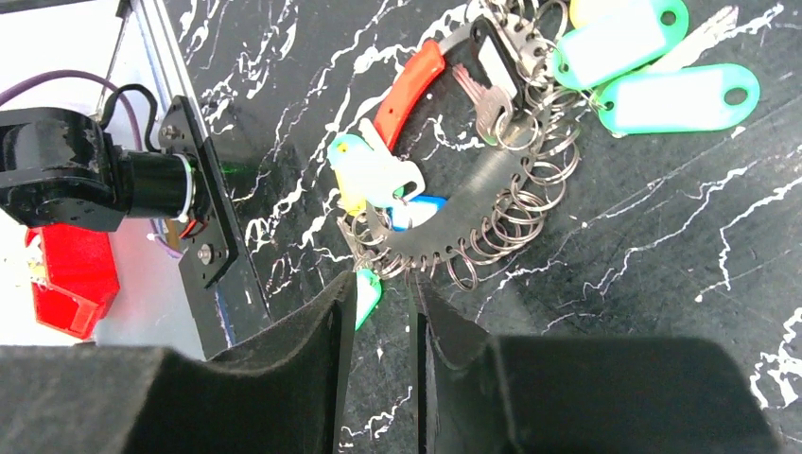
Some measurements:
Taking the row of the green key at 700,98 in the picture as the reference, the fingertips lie below it.
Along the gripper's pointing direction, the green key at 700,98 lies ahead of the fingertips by 4 cm.
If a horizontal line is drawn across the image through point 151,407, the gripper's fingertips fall above it.
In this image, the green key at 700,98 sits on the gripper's right.
